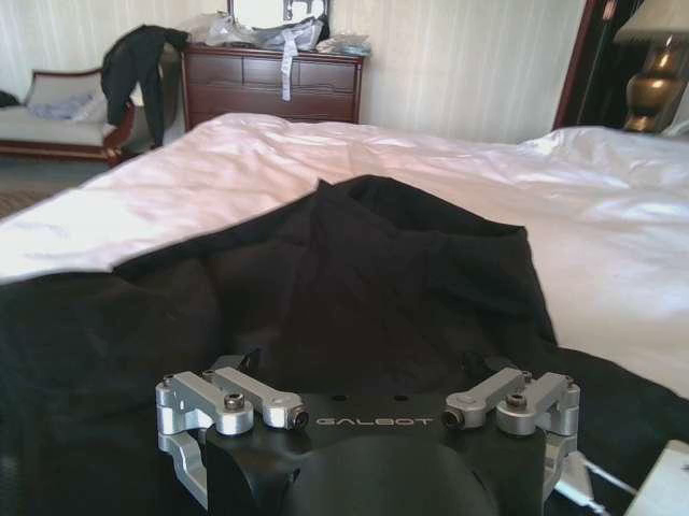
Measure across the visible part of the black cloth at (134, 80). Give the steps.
Real size ≈ 36.8 cm
Endpoints: (102, 72), (162, 87)
Apparent size = √((162 - 102)² + (87 - 72)²) = 62 px
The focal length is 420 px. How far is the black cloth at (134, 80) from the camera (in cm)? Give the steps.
Depth = focal length · real size / apparent size = 420 · 36.8 / 62 = 249.3 cm
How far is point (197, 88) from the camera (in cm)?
274.7
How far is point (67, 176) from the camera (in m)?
2.885
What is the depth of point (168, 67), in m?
2.527
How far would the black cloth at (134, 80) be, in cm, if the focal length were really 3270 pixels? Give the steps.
Depth = focal length · real size / apparent size = 3270 · 36.8 / 62 = 1940.9 cm
